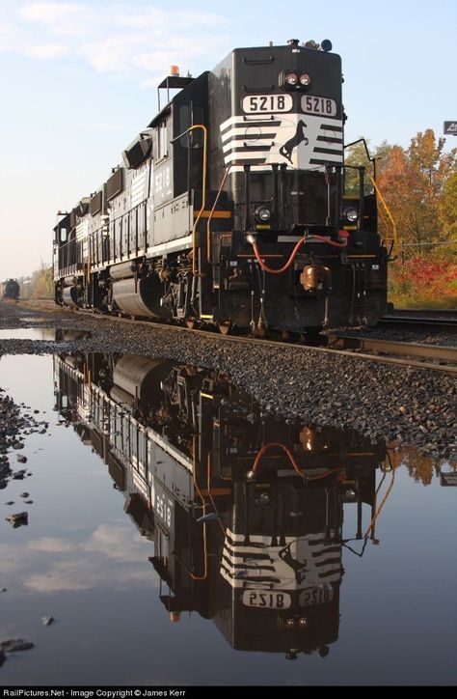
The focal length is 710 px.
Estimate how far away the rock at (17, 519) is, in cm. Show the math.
Edges: (5, 520), (28, 514)
Actual size ≈ 11.3 cm
Apparent size = √((28 - 5)² + (520 - 514)²) = 24 px
Depth = focal length × actual size / apparent size = 710 × 11.3 / 24 = 334.3 cm
